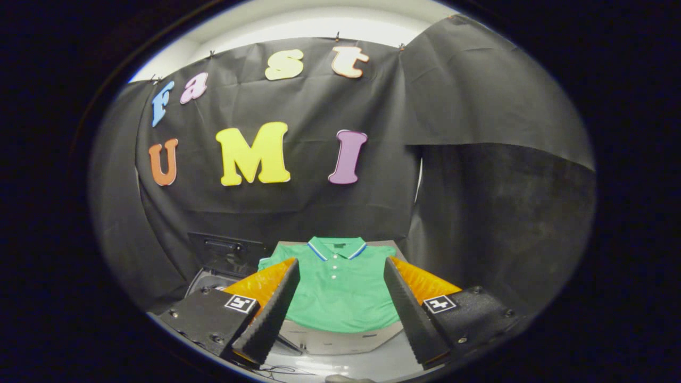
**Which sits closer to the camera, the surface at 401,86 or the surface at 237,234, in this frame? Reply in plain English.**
The surface at 401,86 is nearer the lens.

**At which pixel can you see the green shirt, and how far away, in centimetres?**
340,290, 28.2 centimetres

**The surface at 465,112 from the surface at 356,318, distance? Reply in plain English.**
Just about 63.2 centimetres.

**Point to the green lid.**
I don't see the green lid anywhere in the frame.

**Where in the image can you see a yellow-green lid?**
I can't spot any yellow-green lid.

